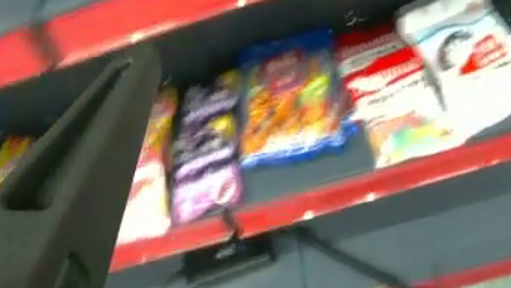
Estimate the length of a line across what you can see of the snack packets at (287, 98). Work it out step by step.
Actual span ≈ 16.2 cm
Edge pixels: (244, 106), (345, 89)
Span in the image = sqrt((345 - 244)^2 + (106 - 89)^2) = 102 px
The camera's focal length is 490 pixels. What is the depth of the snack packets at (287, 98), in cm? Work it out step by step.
Depth = focal length * actual span / span in the image = 490 * 16.2 / 102 = 77.8 cm
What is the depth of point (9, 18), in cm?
43.1
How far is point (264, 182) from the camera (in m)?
0.726
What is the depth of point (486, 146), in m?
0.683
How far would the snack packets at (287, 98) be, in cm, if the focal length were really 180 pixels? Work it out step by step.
Depth = focal length * actual span / span in the image = 180 * 16.2 / 102 = 28.6 cm
